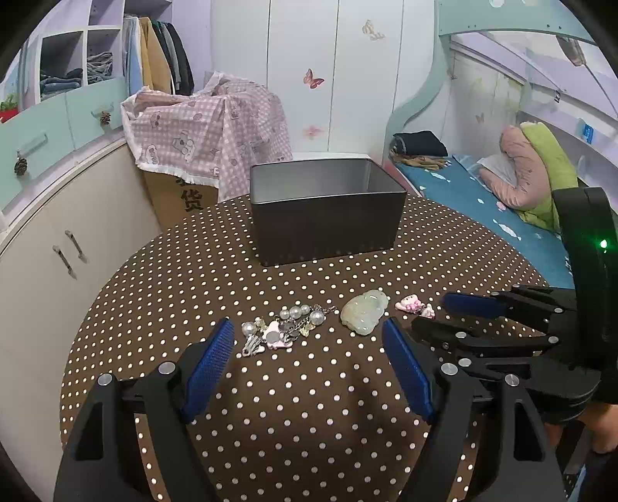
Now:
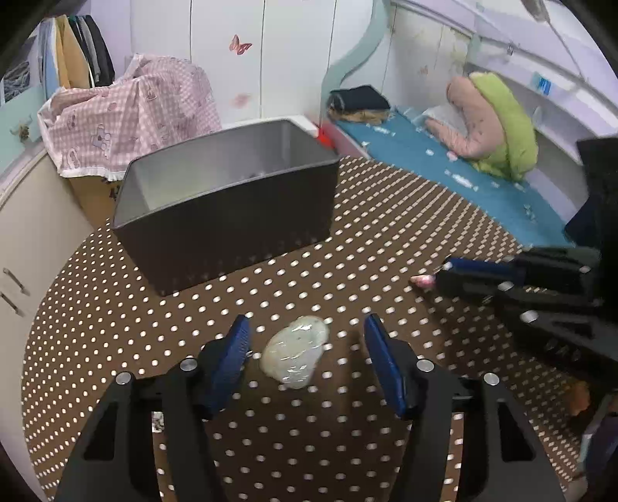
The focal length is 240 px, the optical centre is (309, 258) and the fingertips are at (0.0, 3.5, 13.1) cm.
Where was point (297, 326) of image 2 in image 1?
[368, 295]
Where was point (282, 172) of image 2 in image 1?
[365, 193]
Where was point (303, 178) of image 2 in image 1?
[379, 200]
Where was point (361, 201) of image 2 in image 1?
[416, 228]
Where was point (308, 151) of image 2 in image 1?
[384, 184]
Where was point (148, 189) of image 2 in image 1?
[260, 190]
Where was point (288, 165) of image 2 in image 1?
[368, 191]
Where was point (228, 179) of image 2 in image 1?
[322, 192]
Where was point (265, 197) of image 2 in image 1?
[350, 209]
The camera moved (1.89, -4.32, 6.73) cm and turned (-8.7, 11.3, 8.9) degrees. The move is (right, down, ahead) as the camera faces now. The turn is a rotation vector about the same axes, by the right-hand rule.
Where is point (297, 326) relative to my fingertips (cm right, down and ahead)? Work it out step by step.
In image 1: (368, 295)
Lens distortion: small
Corrected for the turn = (368, 295) rotated by (8.7, -11.3, -8.9) degrees = (321, 252)
Parallax in y = 252 - 326 = -74 px
Pixels from centre = 252 - 258 = -6 px
Depth = (focal length * move down - pixels from centre * move ahead) / parallax = (240 * (-4.32) - (-6) * 6.73) / (-74) = (-1036.8 - (-40.38)) / (-74) = -996.42 / (-74) = 13.5 cm
Right of the camera ~ -0.7 cm
Down from the camera ~ 4.0 cm
Offset = (right, down, depth) - fingertips = (-0.7, 4.0, 13.5) - (0.0, 3.5, 13.1) = (-0.7, 0.5, 0.4) cm
If I closed now, would that point be between the fingertips? yes
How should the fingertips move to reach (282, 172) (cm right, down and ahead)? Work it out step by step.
In image 1: (365, 193)
Lens distortion: too large to triangulate
Depth ~ 12.6 cm
Right of the camera ~ -1.5 cm
Down from the camera ~ -4.7 cm
Offset = (right, down, depth) - fingertips = (-1.5, -4.7, 12.6) - (0.0, 3.5, 13.1) = (-1.5, -8.2, -0.5) cm
If I closed now, would that point be between the fingertips? no
